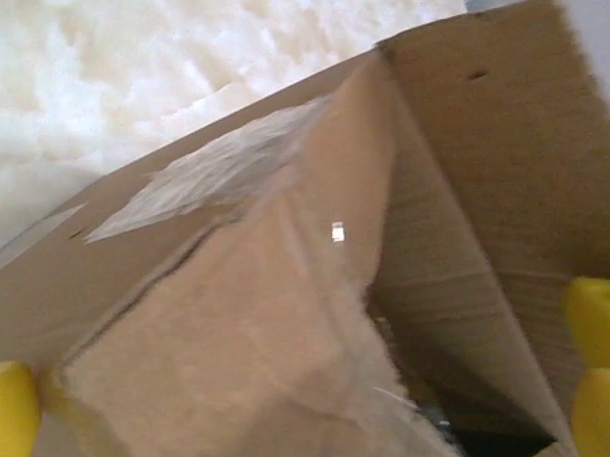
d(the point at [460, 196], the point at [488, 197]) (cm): 0.9
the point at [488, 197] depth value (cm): 16.8
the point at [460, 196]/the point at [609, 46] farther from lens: point at [609, 46]
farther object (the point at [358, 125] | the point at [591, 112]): point at [358, 125]
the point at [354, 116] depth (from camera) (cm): 15.0
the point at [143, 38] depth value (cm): 30.4
